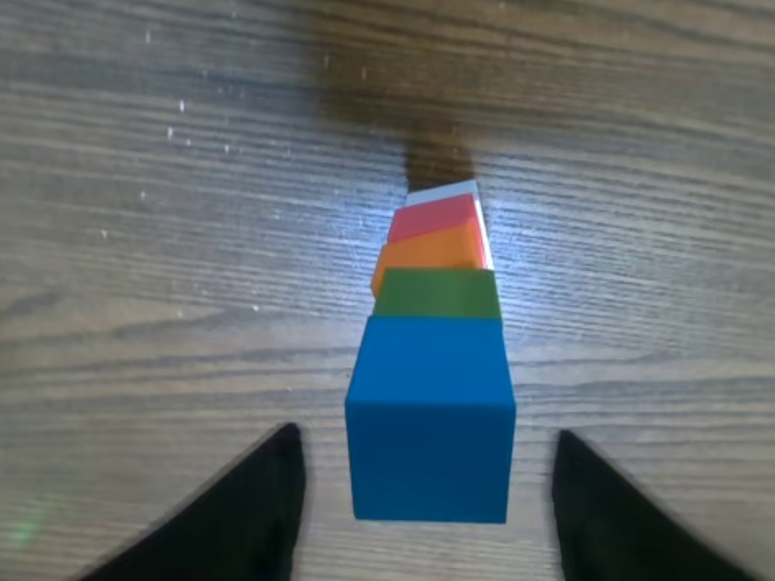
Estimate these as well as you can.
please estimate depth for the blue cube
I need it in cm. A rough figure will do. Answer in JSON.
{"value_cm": 8}

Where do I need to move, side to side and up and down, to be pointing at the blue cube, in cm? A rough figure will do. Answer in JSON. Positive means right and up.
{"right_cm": 0, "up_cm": 2}

